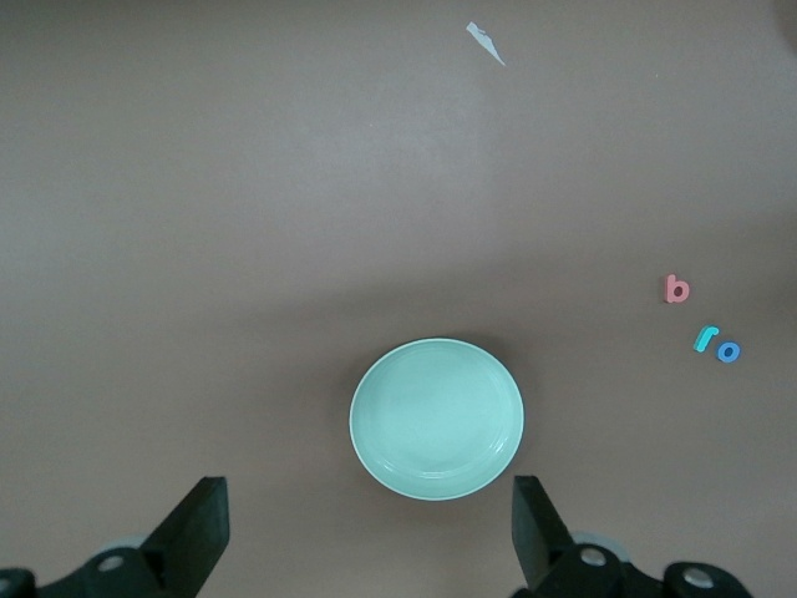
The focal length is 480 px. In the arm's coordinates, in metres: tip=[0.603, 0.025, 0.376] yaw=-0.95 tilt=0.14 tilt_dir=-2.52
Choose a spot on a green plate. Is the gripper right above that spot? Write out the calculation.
Green plate: at (436, 416)
Where the gripper would land: (392, 281)
Error right in the image ≈ 0.048 m
Error up in the image ≈ -0.160 m
Image right, in the arm's axes = (cos(yaw), sin(yaw)) = (cos(-0.95), sin(-0.95)) = (0.582, -0.813)
Image up, in the arm's axes = (-sin(yaw), cos(yaw)) = (0.813, 0.582)
Move = error right × image right + error up × image up = 0.048 × (0.582, -0.813) + (-0.160) × (0.813, 0.582) = (-0.102, -0.132) m
Goal = tip + move = (0.603, 0.025) + (-0.102, -0.132) = (0.501, -0.107) m
Distance to move = √((-0.102)² + (-0.132)²) = 0.167 m
Lined up (within 0.02 m)? 0.167 ≥ 0.02, so no
